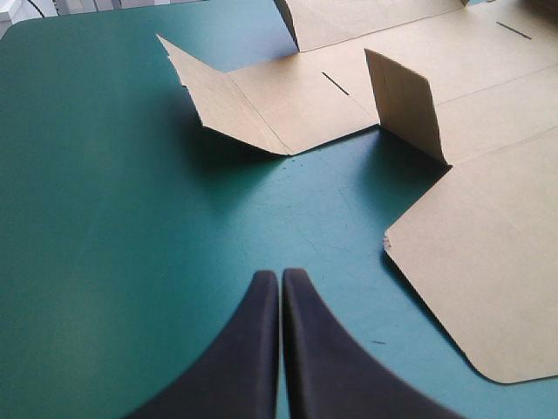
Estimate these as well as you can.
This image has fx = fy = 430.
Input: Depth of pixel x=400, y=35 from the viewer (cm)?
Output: 58.4 cm
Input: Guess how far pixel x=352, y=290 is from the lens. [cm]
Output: 29.9 cm
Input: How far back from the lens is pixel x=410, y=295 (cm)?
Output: 29.4 cm
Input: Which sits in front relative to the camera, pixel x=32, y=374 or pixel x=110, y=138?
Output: Pixel x=32, y=374
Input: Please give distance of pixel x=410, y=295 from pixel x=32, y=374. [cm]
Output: 24.6 cm
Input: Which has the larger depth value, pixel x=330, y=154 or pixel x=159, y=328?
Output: Pixel x=330, y=154
